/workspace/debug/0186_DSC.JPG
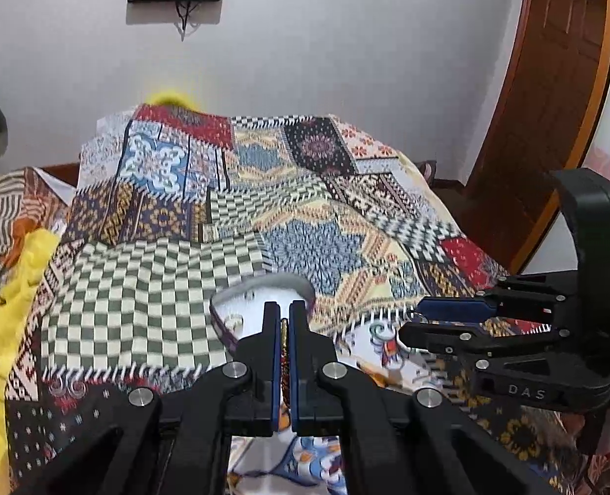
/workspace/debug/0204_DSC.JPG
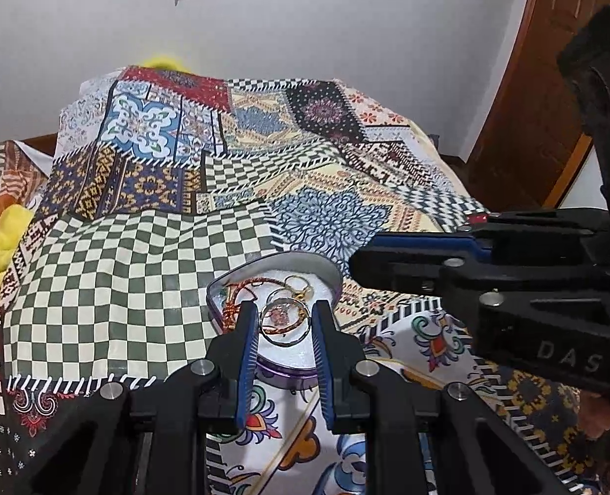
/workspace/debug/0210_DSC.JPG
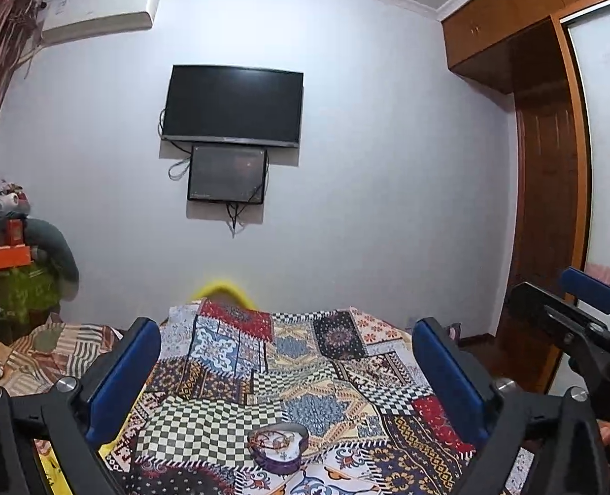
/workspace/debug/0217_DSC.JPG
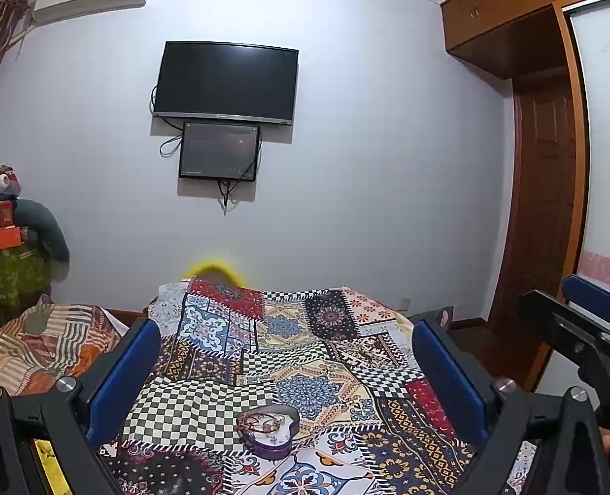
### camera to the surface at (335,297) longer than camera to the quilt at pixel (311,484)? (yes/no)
Yes

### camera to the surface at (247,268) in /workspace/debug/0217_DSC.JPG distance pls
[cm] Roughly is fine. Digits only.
163

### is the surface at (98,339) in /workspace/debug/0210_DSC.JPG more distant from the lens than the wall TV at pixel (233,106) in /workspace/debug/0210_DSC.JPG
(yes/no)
No

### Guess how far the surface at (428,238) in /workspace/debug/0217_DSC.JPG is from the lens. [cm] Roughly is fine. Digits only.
186

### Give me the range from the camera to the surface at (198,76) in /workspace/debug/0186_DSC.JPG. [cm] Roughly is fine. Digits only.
112

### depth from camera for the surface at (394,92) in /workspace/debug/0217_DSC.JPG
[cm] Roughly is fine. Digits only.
160

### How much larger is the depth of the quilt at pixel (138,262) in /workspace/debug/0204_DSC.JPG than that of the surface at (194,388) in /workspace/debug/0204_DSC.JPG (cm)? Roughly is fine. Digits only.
16

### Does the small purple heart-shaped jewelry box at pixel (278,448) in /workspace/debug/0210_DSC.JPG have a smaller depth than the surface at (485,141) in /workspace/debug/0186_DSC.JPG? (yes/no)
Yes

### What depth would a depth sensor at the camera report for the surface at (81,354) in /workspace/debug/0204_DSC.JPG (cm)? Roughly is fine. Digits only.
17

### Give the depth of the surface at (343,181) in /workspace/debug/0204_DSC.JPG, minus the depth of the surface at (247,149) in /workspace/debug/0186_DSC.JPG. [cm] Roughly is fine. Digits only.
-32

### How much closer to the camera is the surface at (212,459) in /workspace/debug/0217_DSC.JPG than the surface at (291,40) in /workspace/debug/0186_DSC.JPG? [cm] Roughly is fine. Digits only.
80

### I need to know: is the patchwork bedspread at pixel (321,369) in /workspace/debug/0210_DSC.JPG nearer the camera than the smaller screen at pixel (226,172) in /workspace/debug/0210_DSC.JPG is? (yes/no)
Yes

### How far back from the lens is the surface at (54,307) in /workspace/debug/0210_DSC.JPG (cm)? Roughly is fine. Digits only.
132

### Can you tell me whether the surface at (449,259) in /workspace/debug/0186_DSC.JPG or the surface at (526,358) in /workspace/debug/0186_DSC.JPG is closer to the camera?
surface at (526,358) in /workspace/debug/0186_DSC.JPG

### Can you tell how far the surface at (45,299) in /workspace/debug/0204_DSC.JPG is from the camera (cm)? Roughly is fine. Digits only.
17

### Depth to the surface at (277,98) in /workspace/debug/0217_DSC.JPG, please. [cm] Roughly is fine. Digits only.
141

